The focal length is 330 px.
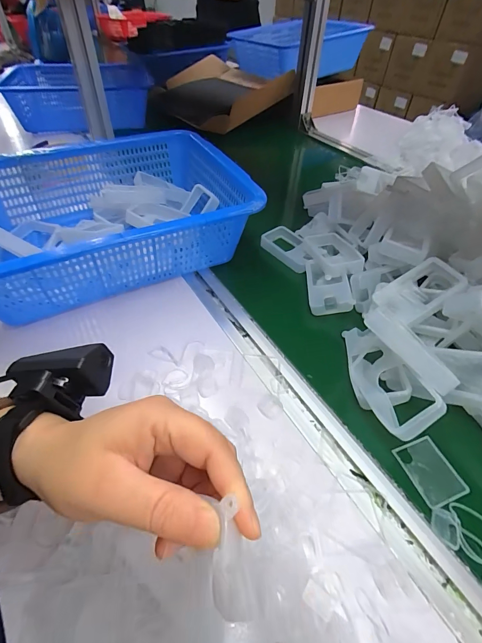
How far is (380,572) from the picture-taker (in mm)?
279

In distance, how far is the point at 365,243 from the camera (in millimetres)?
490

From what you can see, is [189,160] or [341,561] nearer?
[341,561]

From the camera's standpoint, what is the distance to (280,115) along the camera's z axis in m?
0.914

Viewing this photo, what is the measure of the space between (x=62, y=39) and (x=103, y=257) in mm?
1835

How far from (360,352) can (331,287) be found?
4.12 inches

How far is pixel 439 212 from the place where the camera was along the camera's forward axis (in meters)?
0.466

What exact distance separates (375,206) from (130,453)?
485 mm

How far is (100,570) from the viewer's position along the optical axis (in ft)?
0.853

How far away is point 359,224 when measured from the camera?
1.719ft

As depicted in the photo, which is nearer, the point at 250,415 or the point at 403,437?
the point at 403,437

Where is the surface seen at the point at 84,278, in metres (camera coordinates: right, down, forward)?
(-0.187, -0.055, 0.386)

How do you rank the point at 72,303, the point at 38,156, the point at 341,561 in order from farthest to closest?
the point at 38,156 > the point at 72,303 > the point at 341,561

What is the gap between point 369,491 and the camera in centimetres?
32.1

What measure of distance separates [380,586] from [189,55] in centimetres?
160.7

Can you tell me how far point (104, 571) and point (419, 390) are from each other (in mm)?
323

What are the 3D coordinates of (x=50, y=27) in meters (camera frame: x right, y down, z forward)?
(-0.911, -1.405, 1.382)

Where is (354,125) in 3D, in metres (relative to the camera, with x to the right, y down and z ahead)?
(0.388, -0.680, 1.087)

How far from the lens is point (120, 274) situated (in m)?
0.410

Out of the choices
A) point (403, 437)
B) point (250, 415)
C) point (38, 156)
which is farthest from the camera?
point (38, 156)

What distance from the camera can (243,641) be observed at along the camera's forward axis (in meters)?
0.234

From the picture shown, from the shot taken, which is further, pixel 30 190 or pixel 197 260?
pixel 30 190

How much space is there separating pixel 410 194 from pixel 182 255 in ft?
1.102
